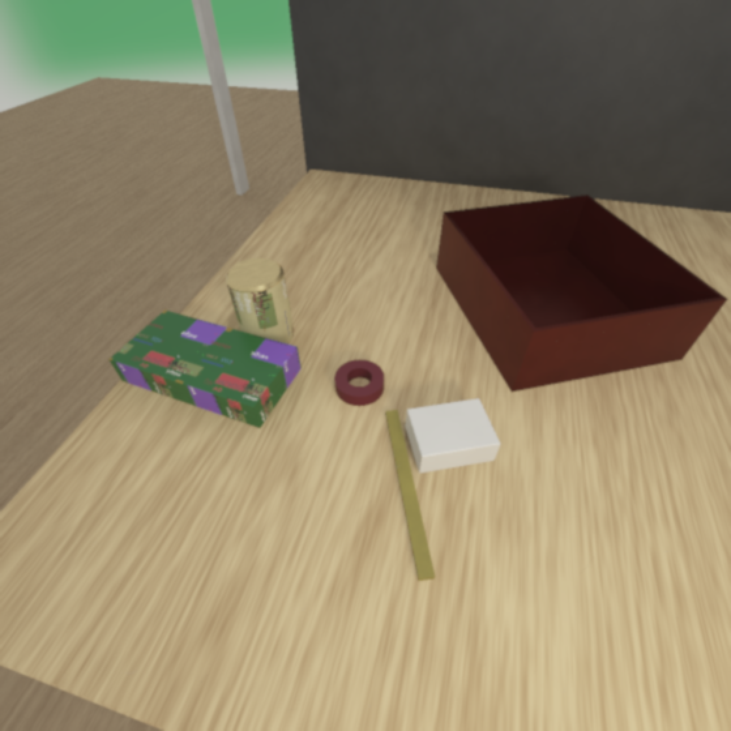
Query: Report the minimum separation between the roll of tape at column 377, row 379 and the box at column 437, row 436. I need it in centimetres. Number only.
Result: 5.2
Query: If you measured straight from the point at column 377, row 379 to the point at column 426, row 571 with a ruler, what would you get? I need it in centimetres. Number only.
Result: 23.0
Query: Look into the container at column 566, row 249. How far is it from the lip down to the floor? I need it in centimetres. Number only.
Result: 9.9
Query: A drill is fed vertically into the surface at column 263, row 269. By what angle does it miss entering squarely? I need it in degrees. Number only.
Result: 0
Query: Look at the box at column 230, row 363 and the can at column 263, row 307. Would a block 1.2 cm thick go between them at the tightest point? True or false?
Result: False.
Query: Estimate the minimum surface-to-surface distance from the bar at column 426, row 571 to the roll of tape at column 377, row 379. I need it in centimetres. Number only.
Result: 2.3
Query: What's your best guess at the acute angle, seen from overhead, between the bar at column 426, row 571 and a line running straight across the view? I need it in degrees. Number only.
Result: 83
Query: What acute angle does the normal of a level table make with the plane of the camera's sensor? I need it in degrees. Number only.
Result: 46
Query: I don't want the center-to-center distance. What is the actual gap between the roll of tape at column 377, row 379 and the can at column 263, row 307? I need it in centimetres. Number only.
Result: 9.9
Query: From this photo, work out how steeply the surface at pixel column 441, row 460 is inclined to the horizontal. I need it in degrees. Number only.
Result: 89
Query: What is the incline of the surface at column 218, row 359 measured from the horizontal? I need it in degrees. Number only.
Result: 0
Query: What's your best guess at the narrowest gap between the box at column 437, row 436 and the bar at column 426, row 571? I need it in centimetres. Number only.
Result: 0.6
